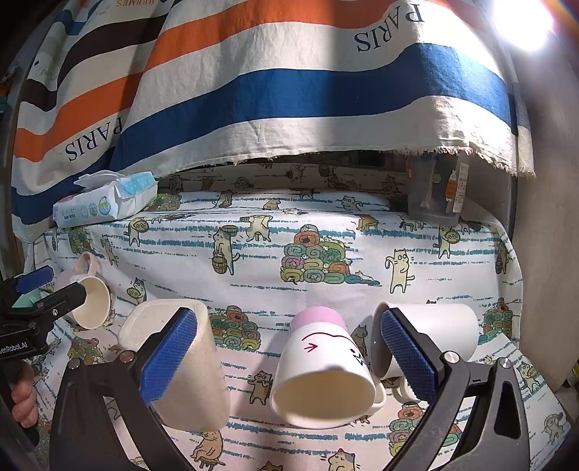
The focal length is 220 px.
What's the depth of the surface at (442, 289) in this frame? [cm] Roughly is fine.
approximately 23 centimeters
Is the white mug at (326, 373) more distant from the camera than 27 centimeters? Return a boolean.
false
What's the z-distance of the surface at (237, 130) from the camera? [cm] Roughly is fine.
approximately 23 centimeters
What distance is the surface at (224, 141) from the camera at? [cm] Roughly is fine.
approximately 24 centimeters
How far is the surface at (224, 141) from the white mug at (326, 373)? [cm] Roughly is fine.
approximately 26 centimeters
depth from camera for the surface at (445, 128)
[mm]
approximately 140 millimeters
